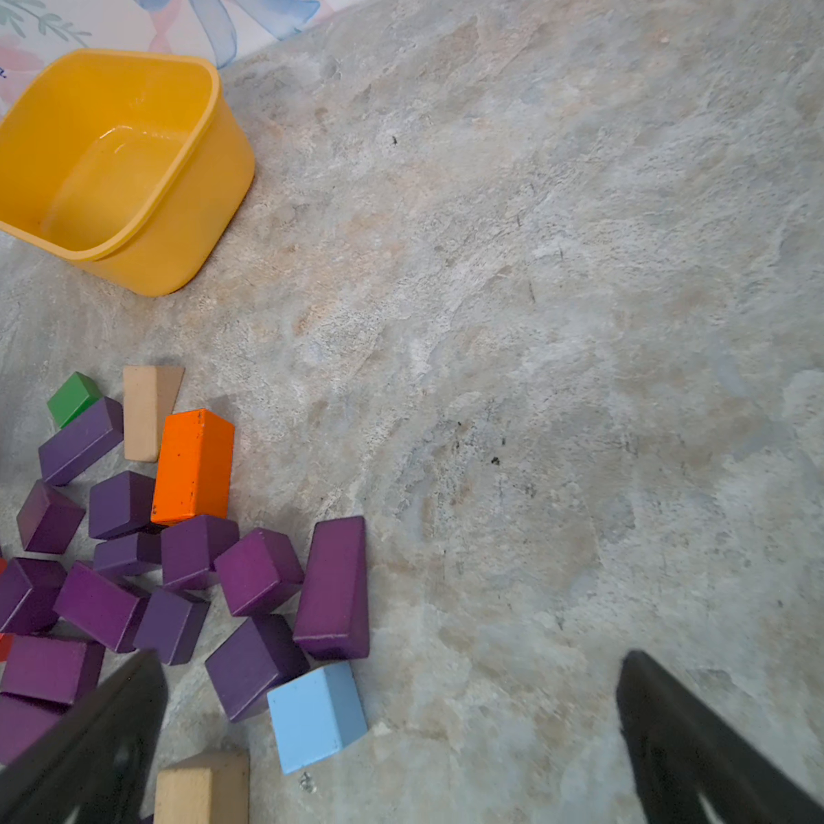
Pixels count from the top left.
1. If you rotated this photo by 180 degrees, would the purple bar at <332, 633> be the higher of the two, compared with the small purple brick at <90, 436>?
yes
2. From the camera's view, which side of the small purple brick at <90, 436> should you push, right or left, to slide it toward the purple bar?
left
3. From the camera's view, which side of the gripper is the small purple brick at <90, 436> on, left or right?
left
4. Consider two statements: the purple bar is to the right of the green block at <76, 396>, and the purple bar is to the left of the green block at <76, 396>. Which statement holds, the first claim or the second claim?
the first claim
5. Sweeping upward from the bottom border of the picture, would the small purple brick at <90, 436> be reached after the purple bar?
yes
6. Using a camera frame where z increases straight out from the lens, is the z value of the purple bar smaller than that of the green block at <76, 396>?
yes
